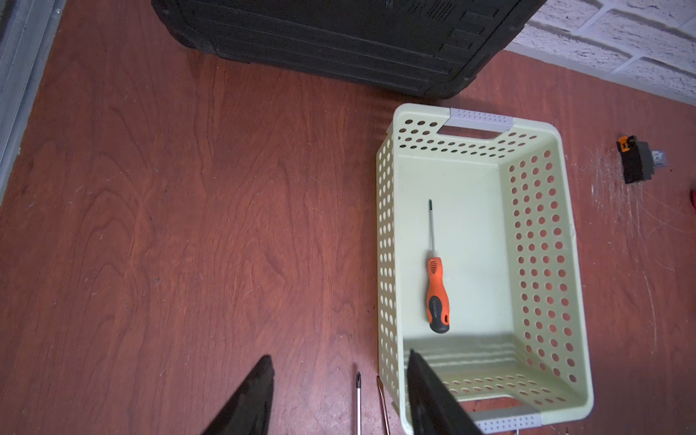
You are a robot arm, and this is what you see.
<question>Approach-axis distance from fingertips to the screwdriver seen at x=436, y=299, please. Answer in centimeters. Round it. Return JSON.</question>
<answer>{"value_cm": 16}</answer>
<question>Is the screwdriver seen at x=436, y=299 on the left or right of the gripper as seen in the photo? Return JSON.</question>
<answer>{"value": "right"}</answer>
